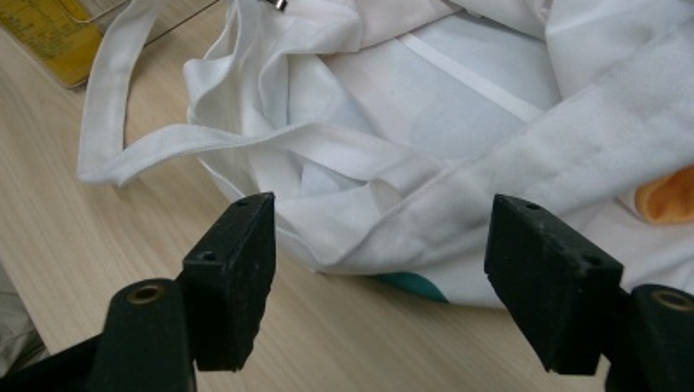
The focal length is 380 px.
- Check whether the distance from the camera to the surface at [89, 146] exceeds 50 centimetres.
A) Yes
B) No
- B
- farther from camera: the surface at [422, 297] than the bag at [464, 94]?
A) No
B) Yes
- A
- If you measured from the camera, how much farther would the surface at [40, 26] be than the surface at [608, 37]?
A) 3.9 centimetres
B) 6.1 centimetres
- A
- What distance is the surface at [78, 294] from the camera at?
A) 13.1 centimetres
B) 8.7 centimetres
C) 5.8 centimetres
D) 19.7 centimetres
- D
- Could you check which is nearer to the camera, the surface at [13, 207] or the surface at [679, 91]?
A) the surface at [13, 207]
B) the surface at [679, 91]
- B
